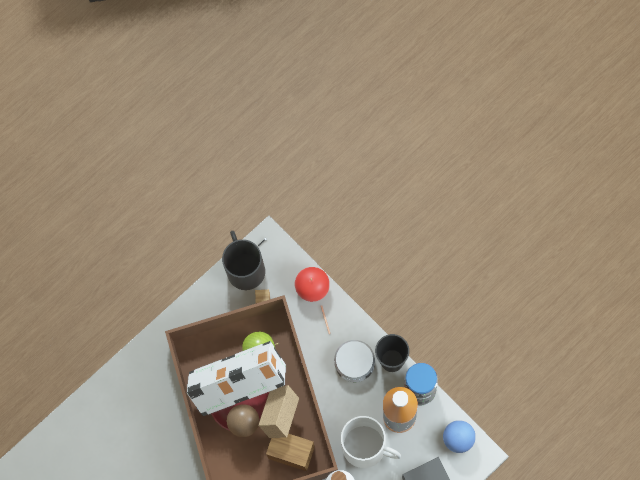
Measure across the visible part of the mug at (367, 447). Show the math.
Real size ≈ 10.3 cm
Edge pixels: (350, 421), (377, 462)
Size in the image = √((377 − 350)² + (462 − 421)²) = 49 px
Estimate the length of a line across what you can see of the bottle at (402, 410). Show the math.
Real size ≈ 6.5 cm
Edge pixels: (383, 410), (416, 410)
Size in the image = 416 − 383 = 33 px
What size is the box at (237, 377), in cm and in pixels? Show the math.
Real size ≈ 20.0 cm
Edge pixels: (189, 396), (282, 361)
Size in the image = √((282 − 189)² + (396 − 361)²) = 99 px
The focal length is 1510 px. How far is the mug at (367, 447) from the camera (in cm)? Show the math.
Distance = focal length × real size ÷ size in the image = 1510 × 10.3 ÷ 49 = 317.4 cm
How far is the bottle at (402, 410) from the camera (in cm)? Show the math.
Distance = focal length × real size ÷ size in the image = 1510 × 6.5 ÷ 33 = 297.4 cm
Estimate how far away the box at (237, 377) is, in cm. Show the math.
Distance = focal length × real size ÷ size in the image = 1510 × 20.0 ÷ 99 = 305.1 cm
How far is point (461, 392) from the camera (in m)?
3.94
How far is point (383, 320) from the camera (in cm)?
400.1
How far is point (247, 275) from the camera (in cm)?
313.6
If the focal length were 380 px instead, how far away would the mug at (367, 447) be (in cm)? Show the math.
Distance = focal length × real size ÷ size in the image = 380 × 10.3 ÷ 49 = 79.9 cm
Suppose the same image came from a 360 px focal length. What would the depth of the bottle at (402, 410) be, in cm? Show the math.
Distance = focal length × real size ÷ size in the image = 360 × 6.5 ÷ 33 = 70.9 cm
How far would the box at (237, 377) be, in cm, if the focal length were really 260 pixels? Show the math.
Distance = focal length × real size ÷ size in the image = 260 × 20.0 ÷ 99 = 52.5 cm
